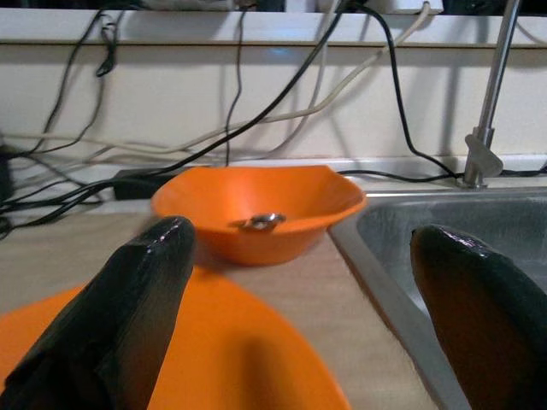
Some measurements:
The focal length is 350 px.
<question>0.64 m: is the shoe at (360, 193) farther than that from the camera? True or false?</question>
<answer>I'd need a view that shows the shoe, and this one doesn't.</answer>
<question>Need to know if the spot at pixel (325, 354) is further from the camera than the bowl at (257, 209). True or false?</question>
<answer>False.</answer>
